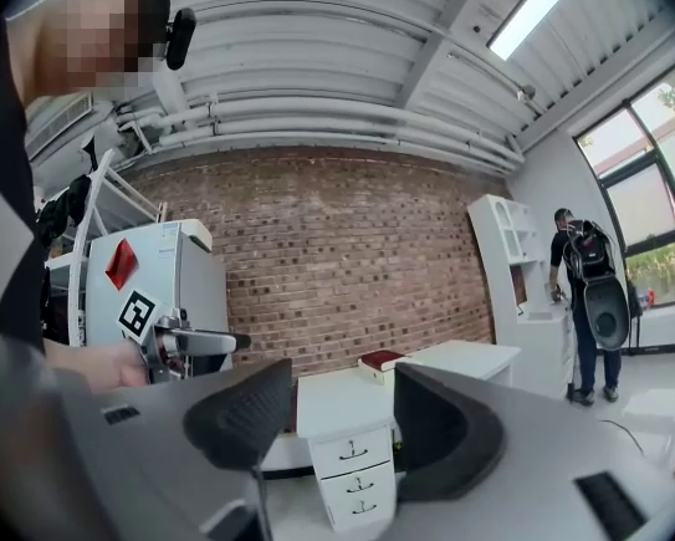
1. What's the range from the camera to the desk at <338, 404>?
698 mm
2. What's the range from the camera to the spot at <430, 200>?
1595 mm
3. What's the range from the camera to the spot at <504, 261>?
1277 mm
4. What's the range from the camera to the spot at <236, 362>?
1024 mm
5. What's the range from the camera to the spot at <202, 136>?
1053 mm
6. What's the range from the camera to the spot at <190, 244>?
663 mm
